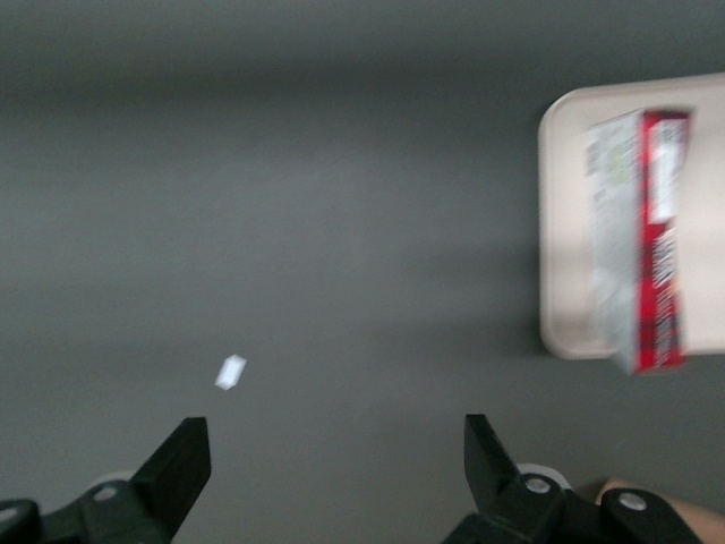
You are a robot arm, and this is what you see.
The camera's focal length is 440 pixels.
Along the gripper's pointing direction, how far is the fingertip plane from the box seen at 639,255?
Approx. 20.8 centimeters.

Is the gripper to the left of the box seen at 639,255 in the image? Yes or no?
Yes.

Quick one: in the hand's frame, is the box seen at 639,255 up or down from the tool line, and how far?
3.7 centimeters up.

